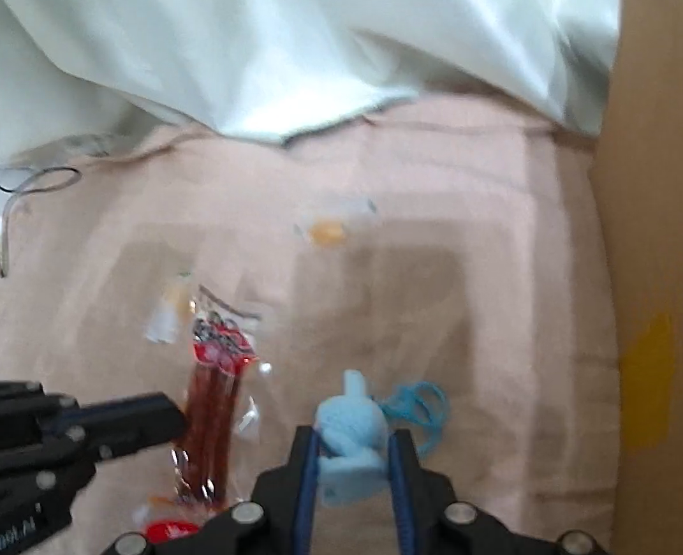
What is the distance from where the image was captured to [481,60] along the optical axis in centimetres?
21.4

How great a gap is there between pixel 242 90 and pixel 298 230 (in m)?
0.18

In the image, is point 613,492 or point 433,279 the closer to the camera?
point 613,492

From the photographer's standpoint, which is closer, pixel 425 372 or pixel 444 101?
pixel 425 372

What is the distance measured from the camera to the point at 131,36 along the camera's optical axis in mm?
263

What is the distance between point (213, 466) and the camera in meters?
0.16

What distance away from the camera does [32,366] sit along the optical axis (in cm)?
27.3

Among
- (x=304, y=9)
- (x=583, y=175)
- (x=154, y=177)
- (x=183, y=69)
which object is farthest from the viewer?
(x=154, y=177)

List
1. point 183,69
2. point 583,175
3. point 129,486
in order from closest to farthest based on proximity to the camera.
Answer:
1. point 129,486
2. point 583,175
3. point 183,69

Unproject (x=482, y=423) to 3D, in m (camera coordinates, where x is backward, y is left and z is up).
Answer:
(-0.162, -0.065, -0.065)

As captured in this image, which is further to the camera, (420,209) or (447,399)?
(420,209)

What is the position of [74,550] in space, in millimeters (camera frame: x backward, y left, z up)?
(-170, 187, -175)

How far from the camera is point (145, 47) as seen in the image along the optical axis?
0.28 metres

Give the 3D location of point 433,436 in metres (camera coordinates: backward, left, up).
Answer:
(-0.164, -0.042, -0.071)

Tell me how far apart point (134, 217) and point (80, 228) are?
0.10 metres

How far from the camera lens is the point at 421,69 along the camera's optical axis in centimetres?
29.8

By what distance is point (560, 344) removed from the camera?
0.561 feet

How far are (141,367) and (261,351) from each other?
0.09 metres

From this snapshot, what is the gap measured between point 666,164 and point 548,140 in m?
0.15

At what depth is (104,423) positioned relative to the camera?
0.399 feet

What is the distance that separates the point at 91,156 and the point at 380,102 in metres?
0.36

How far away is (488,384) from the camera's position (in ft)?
0.56

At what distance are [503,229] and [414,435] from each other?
0.13 meters
